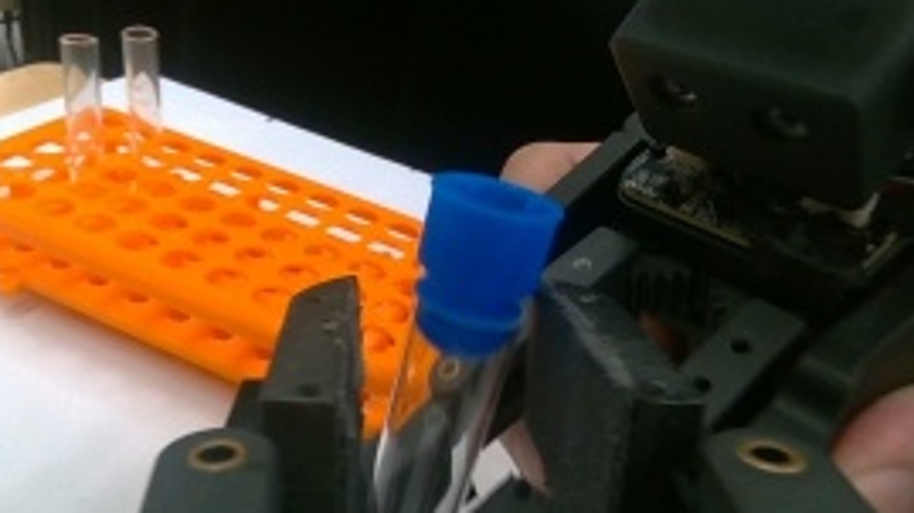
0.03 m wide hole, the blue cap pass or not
Yes

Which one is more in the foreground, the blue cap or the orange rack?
The blue cap

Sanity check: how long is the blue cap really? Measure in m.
Roughly 0.022 m

